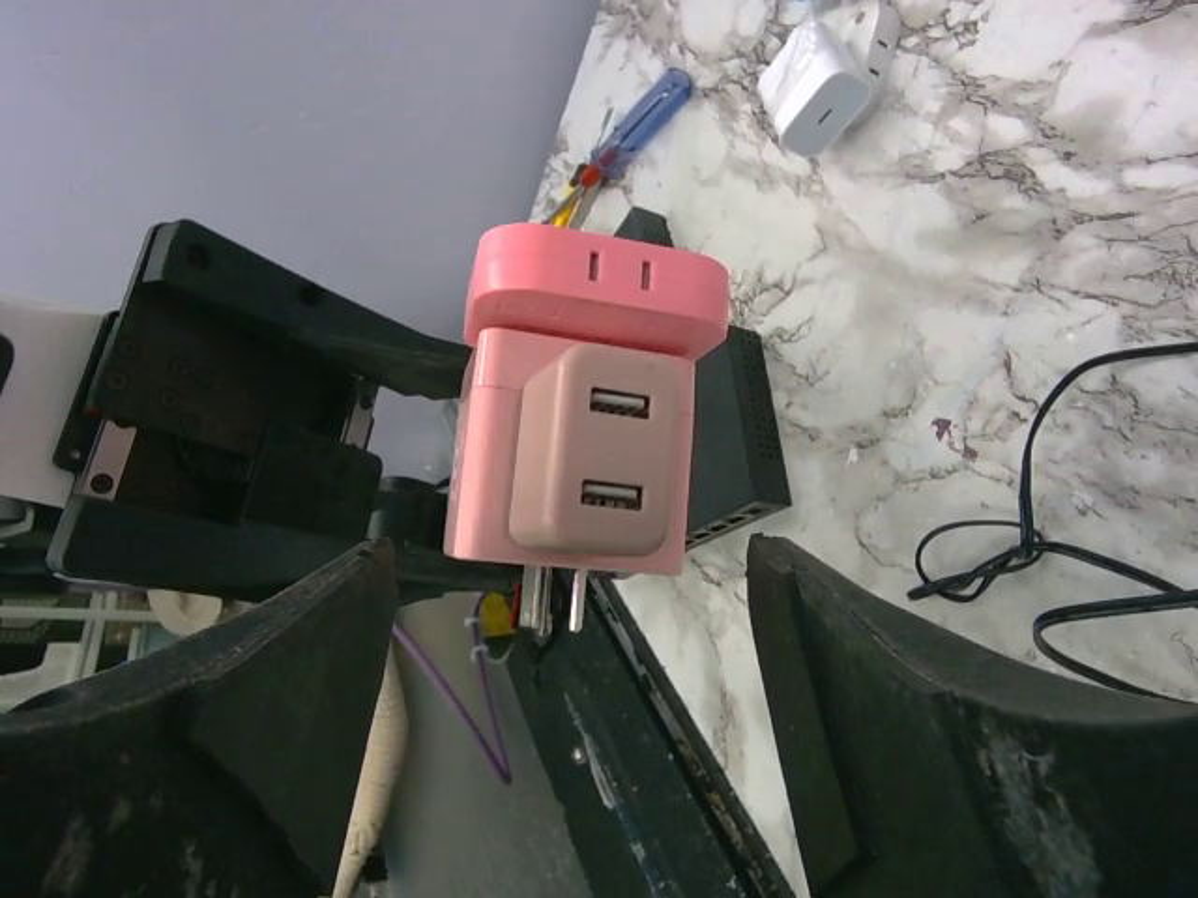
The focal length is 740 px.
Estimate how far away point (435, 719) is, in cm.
75.0
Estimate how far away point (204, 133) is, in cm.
63.1
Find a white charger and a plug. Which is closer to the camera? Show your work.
White charger: at (826, 75), depth: about 31.9 cm
Plug: at (601, 410), depth: about 17.7 cm
Compare the depths: 17.7 < 31.9
Answer: plug
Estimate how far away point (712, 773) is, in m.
0.389
